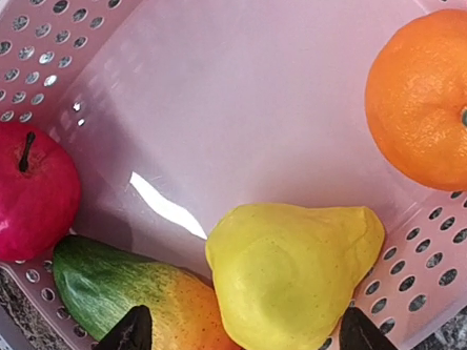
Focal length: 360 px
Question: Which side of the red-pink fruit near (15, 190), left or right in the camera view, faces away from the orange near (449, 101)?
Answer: Left.

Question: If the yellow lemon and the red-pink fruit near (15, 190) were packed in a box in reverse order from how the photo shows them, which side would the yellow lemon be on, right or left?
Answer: Left.

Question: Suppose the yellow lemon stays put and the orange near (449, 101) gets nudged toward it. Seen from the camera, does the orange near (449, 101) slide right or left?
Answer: Left.

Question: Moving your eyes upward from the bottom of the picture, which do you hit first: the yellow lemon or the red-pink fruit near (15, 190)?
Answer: The yellow lemon.

